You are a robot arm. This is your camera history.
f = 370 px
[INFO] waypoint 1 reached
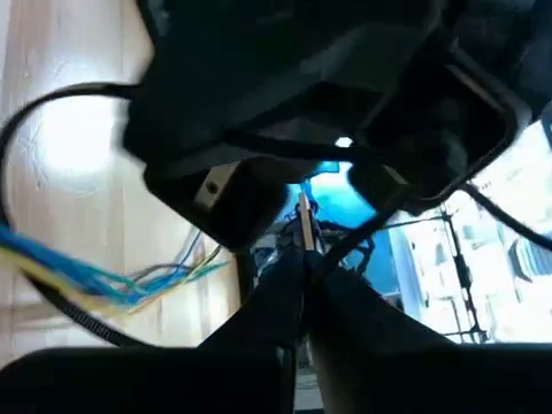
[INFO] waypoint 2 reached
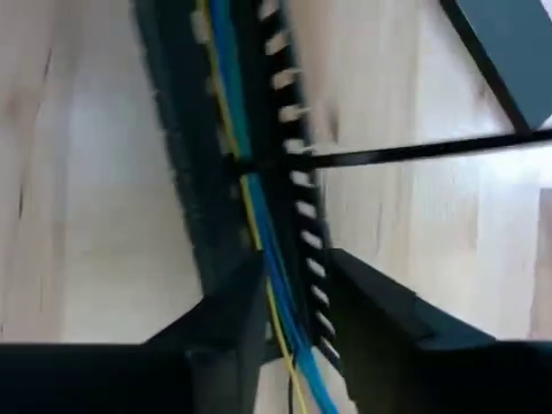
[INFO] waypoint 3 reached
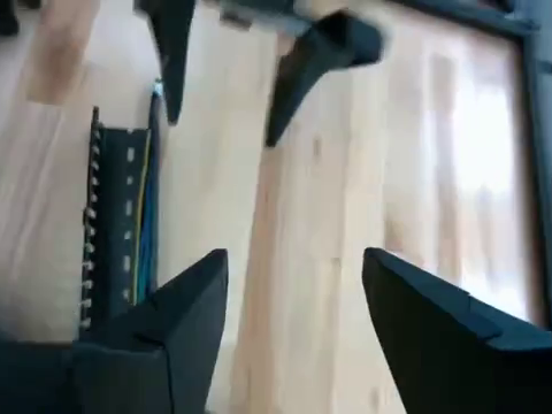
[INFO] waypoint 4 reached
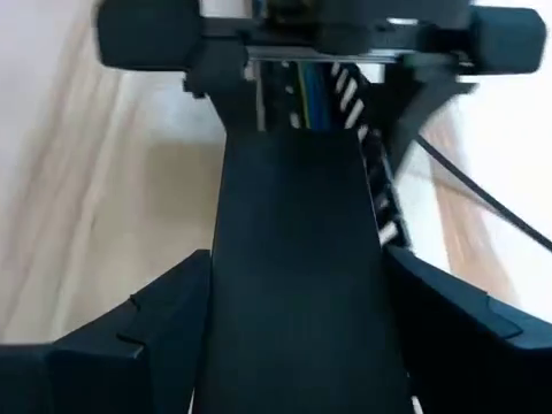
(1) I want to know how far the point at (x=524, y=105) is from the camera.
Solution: 0.9 feet
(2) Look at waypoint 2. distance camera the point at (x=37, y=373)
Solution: 0.1 feet
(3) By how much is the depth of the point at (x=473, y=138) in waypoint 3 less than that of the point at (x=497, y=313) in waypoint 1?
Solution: 8.5 feet
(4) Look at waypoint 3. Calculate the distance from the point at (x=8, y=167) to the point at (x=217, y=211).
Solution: 0.6 feet
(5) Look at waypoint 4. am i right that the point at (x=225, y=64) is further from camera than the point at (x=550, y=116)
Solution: No
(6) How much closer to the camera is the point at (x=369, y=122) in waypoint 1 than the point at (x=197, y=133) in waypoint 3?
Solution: 0.7 feet
